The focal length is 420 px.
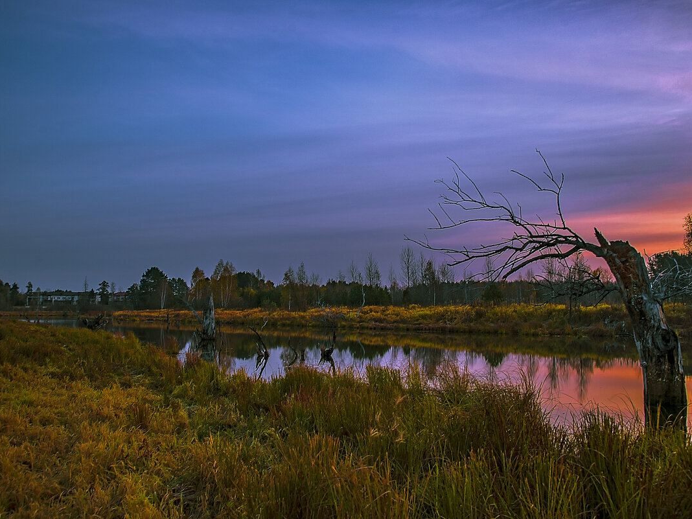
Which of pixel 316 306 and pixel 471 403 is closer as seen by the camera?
pixel 471 403

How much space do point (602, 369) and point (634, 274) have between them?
11563 mm

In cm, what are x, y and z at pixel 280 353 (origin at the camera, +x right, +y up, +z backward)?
(-327, -472, -2097)

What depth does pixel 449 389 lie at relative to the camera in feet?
20.2

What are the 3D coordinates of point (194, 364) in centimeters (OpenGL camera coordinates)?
(-391, -271, -1072)

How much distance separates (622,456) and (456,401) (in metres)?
2.92

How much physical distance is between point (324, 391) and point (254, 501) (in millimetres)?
4495

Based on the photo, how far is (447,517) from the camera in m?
2.60

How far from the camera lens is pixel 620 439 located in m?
3.15

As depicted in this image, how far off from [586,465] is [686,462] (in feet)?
1.94

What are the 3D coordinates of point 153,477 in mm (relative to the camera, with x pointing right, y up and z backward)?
(-1785, -2019, -3846)

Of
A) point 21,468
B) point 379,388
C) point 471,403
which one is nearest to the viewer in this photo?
point 21,468

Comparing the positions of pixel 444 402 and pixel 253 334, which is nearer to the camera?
pixel 444 402

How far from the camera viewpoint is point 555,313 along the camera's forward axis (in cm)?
3307

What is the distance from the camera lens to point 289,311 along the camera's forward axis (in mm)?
50492

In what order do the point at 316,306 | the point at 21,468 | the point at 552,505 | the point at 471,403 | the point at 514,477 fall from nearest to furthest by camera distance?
the point at 552,505 < the point at 514,477 < the point at 21,468 < the point at 471,403 < the point at 316,306

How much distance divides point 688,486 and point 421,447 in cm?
190

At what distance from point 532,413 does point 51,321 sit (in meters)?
46.4

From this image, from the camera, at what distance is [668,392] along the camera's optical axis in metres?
5.90

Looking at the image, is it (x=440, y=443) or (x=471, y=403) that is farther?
(x=471, y=403)

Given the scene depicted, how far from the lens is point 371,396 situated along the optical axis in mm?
5880

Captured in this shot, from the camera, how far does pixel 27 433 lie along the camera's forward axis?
4.33 meters

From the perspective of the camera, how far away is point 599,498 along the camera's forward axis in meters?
2.82
